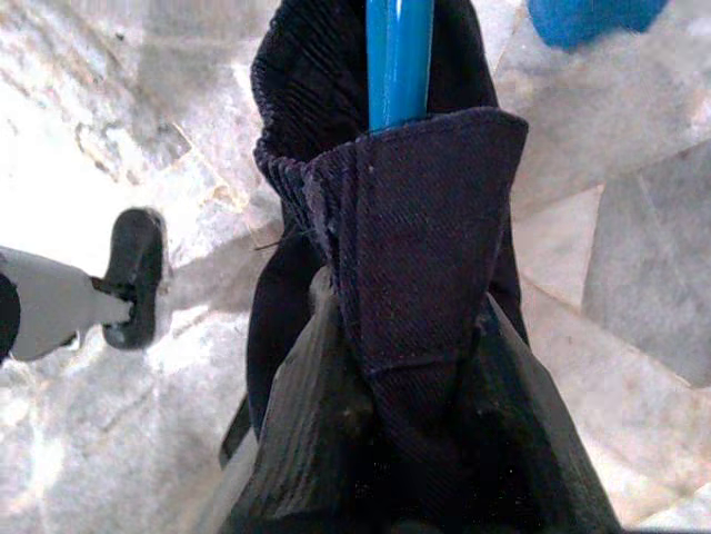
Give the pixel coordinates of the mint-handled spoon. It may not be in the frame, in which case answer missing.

missing

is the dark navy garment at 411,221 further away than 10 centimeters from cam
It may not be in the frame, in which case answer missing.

No.

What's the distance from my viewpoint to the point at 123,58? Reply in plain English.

About 63.0 centimeters.

